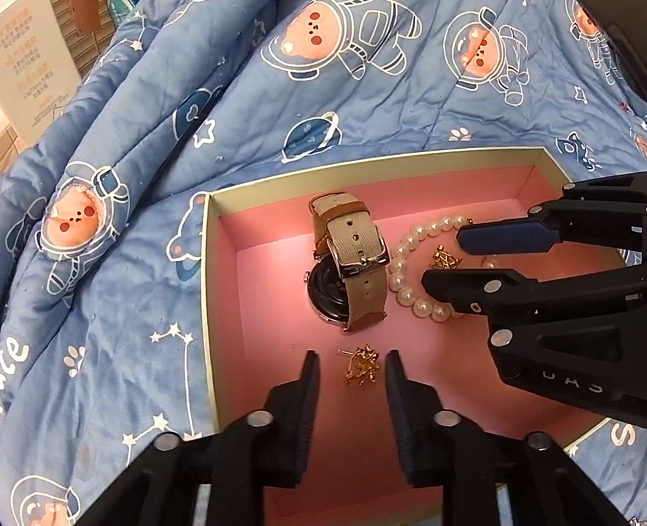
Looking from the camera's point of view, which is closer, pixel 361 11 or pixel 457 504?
pixel 457 504

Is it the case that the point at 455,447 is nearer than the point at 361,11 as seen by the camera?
Yes

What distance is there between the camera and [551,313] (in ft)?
0.25

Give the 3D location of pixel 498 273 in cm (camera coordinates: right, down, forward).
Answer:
(6.6, 0.4, 10.5)

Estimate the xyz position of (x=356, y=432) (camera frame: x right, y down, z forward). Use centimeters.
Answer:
(1.4, 7.5, 12.3)

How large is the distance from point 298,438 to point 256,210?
0.374 ft

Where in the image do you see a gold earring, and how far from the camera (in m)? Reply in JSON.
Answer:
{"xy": [362, 365], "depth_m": 0.139}

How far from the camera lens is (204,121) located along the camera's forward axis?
0.645 ft

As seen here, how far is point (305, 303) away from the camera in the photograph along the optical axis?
0.16 m

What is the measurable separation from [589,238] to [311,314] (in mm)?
138

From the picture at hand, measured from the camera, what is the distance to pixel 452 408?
0.408 ft

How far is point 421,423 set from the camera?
2.86 inches

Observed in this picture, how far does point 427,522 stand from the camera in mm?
95

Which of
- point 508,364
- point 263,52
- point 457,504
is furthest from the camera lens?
point 263,52

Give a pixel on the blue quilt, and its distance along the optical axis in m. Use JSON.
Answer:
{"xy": [159, 266], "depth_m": 0.171}

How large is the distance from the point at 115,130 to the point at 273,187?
0.389 ft

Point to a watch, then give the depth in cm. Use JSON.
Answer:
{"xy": [351, 266], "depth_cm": 10.9}

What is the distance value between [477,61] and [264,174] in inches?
7.92

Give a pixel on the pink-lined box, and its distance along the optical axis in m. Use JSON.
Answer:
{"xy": [260, 276], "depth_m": 0.169}

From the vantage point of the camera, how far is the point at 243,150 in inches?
8.16

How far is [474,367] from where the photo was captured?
0.13m
